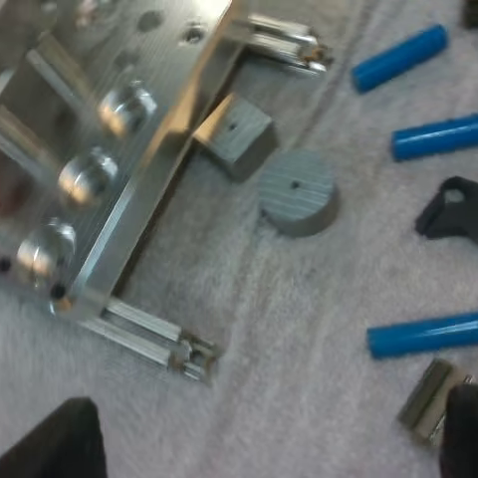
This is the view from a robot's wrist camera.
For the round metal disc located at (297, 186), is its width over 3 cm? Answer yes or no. yes
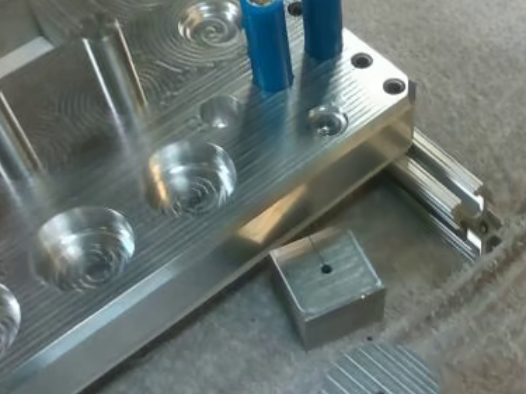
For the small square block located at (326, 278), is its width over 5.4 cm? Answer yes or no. no
